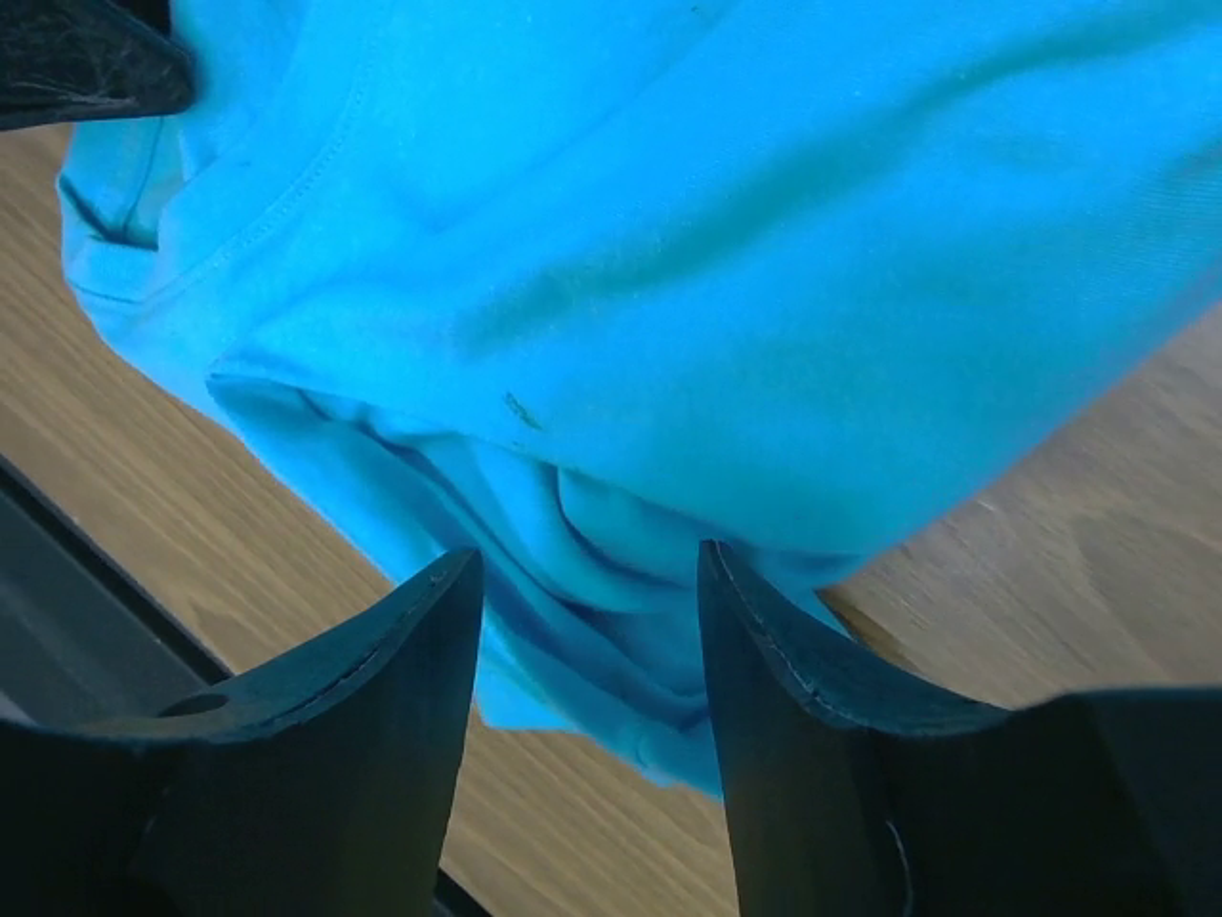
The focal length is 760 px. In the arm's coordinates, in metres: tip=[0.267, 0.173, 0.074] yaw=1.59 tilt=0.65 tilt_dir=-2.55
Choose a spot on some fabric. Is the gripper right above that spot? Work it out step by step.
Fabric: pixel (575, 291)
Spot straight below the gripper: (635, 514)
Error right in the image ~ -0.012 m
Error up in the image ~ 0.049 m
Image right, in the arm's axes = (cos(yaw), sin(yaw)) = (cos(1.59), sin(1.59)) = (-0.019, 1.000)
Image up, in the arm's axes = (-sin(yaw), cos(yaw)) = (-1.000, -0.019)
Move = error right * image right + error up * image up = -0.012 * (-0.019, 1.000) + 0.049 * (-1.000, -0.019) = (-0.049, -0.013) m
Target = tip + move = (0.267, 0.173) + (-0.049, -0.013) = (0.218, 0.160) m
Length of the move = sqrt((-0.049)**2 + (-0.013)**2) = 0.051 m
Lined up (within 0.02 m)? 0.051 >= 0.02, so no
